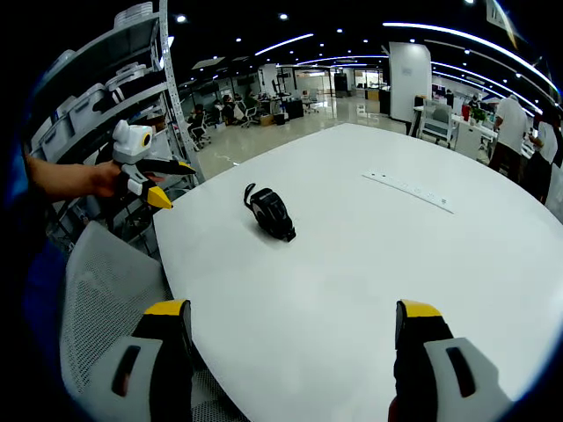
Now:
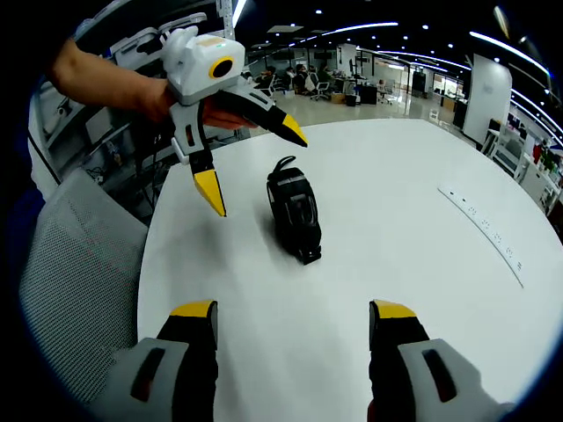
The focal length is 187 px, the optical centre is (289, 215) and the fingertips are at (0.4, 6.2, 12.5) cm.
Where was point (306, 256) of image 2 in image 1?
[287, 237]
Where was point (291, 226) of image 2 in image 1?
[275, 221]
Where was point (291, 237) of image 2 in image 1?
[276, 228]
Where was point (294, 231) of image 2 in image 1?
[277, 224]
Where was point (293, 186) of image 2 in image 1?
[269, 198]
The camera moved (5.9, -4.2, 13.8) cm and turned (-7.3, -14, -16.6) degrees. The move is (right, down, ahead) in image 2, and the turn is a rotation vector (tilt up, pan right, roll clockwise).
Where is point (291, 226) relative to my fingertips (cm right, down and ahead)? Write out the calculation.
Match in image 1: (275, 221)
Lens distortion: small
With the camera's turn undone = (275, 221) rotated by (7.3, 14, 16.6) degrees = (323, 200)
Parallax in x = 323 - 291 = 32 px
Pixels from centre = 323 - 289 = 34 px
Depth = (focal length * move right - pixels from centre * move ahead) / parallax = (187 * 5.9 - 34 * 13.8) / 32 = (1103.3 - 469.2) / 32 = 634.1 / 32 = 19.8 cm
Right of the camera = (x - centre x) * depth / focal length = (291 - 289) * 19.8 / 187 = 0.2 cm
Down from the camera = (y - centre y) * depth / focal length = (226 - 215) * 19.8 / 187 = 1.2 cm
Offset = (right, down, depth) - fingertips = (0.2, 1.2, 19.8) - (0.4, 6.2, 12.5) = (-0.2, -5.0, 7.3) cm
If I closed now, would that point be between the fingertips? no
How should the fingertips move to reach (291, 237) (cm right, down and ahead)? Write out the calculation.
Match in image 1: (276, 228)
Lens distortion: small
With the camera's turn undone = (276, 228) rotated by (7.3, 14, 16.6) degrees = (322, 207)
Parallax in x = 322 - 291 = 31 px
Pixels from centre = 322 - 289 = 33 px
Depth = (focal length * move right - pixels from centre * move ahead) / parallax = (187 * 5.9 - 33 * 13.8) / 31 = (1103.3 - 455.4) / 31 = 647.9 / 31 = 20.9 cm
Right of the camera = (x - centre x) * depth / focal length = (291 - 289) * 20.9 / 187 = 0.2 cm
Down from the camera = (y - centre y) * depth / focal length = (237 - 215) * 20.9 / 187 = 2.5 cm
Offset = (right, down, depth) - fingertips = (0.2, 2.5, 20.9) - (0.4, 6.2, 12.5) = (-0.2, -3.7, 8.4) cm
If I closed now, would that point be between the fingertips? no
